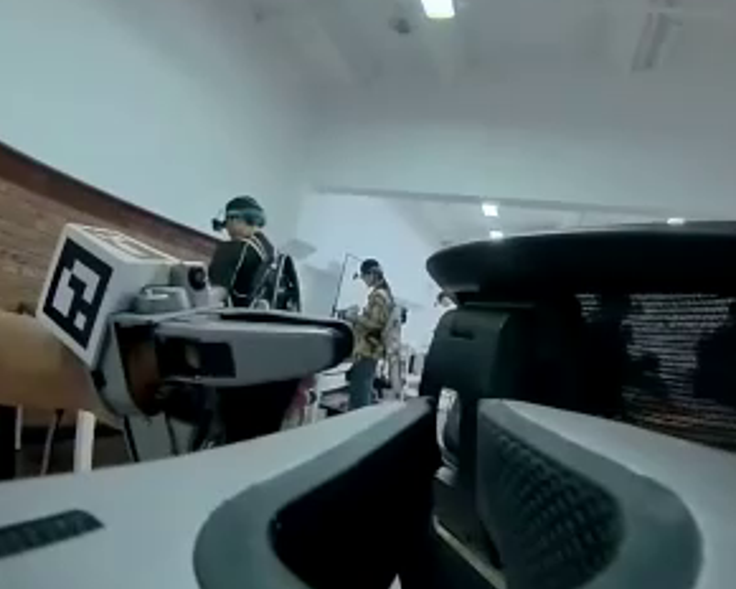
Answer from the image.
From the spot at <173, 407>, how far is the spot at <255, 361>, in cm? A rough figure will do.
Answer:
7 centimeters
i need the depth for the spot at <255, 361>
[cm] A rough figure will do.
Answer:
21 centimeters
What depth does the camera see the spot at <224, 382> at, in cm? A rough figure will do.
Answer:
21 centimeters
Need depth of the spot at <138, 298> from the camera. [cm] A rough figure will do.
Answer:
23 centimeters
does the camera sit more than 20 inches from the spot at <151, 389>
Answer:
No
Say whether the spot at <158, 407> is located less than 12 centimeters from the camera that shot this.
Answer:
No
